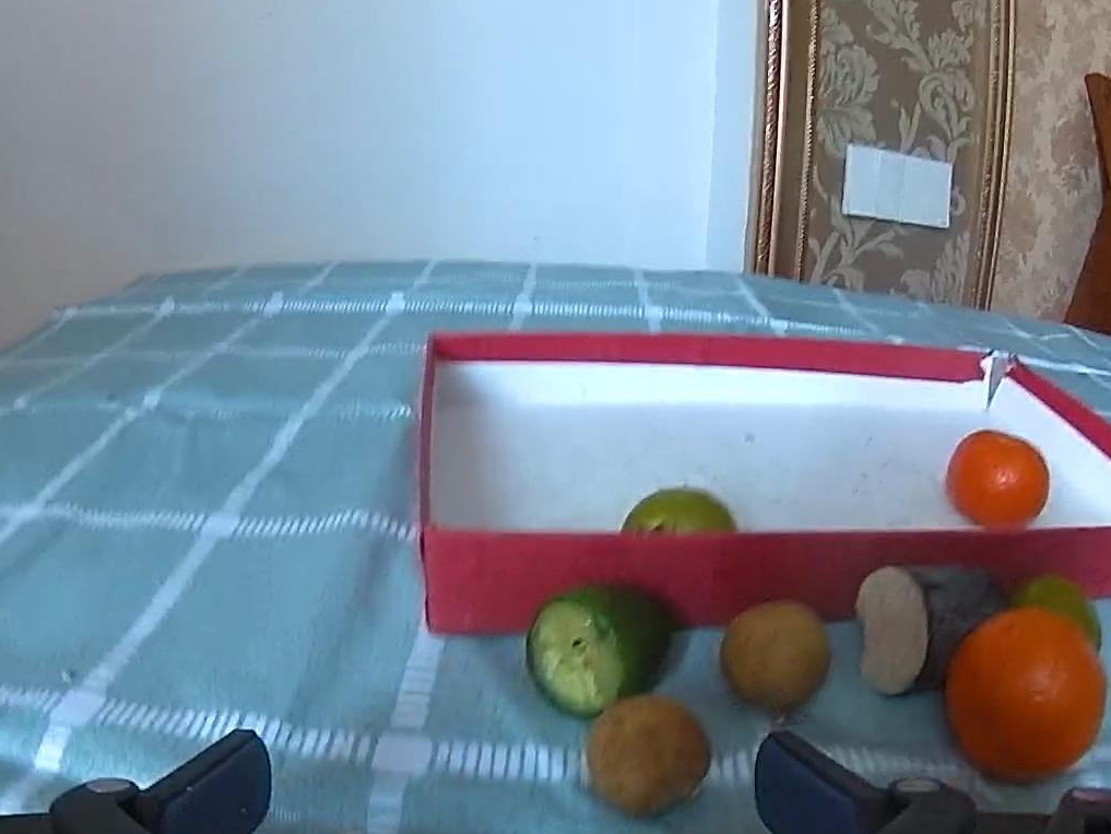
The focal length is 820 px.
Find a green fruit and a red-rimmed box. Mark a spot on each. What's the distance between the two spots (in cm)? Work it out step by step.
Green fruit: at (678, 508), depth ≈ 22.9 cm
Red-rimmed box: at (824, 444), depth ≈ 35.1 cm
Gap across the image ≈ 10.1 cm
Depth gap = 35.1 - 22.9 = 12.2 cm
Total distance = sqrt(gap across the image^2 + depth gap^2) = sqrt(10.1^2 + 12.2^2) = 15.8 cm
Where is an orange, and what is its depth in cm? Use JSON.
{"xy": [1025, 696], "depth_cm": 15.7}
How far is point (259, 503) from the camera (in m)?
0.30
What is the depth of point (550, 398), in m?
0.38
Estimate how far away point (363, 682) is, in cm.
21.1
